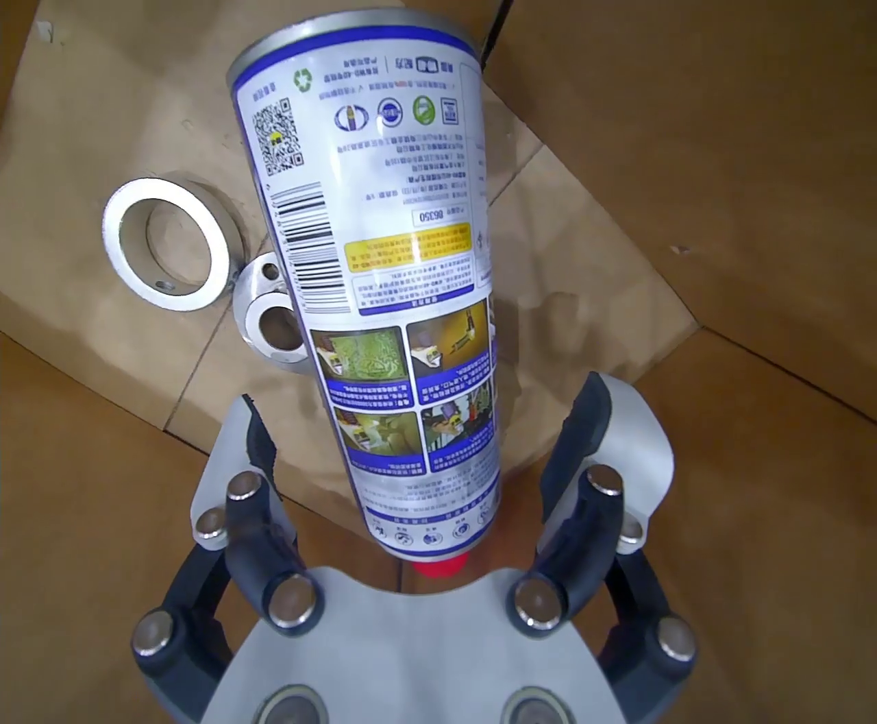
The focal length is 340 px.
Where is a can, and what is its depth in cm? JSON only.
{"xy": [371, 273], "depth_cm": 8.0}
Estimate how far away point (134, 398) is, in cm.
17.2
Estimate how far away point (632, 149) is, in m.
0.088
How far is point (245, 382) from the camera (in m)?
0.169
